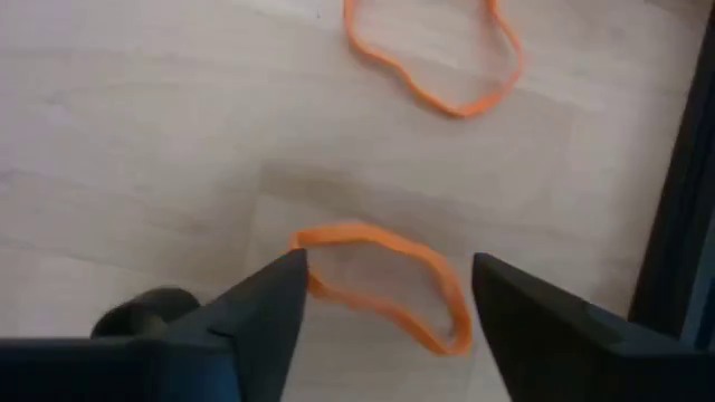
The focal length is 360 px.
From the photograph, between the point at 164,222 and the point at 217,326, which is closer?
the point at 217,326

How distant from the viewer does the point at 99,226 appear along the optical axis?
0.12 metres

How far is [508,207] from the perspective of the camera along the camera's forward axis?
0.14m

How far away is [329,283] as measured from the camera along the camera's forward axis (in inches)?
5.04

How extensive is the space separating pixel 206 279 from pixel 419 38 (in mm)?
111

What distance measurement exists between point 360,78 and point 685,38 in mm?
130

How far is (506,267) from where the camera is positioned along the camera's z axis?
0.308 ft

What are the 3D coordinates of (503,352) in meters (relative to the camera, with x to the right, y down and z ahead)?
(0.035, 0.036, 0.088)

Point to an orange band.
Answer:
(384, 284)

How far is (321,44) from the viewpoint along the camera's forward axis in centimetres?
12.2

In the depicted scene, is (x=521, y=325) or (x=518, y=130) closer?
(x=521, y=325)

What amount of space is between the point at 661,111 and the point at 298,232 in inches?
5.85

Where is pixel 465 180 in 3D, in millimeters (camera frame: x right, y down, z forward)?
(38, -8, 132)

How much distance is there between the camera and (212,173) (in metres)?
0.12

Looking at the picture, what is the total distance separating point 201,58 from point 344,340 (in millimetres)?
108

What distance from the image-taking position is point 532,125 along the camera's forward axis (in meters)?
0.13

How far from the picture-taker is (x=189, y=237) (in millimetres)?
121

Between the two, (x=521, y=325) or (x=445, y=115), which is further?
(x=445, y=115)
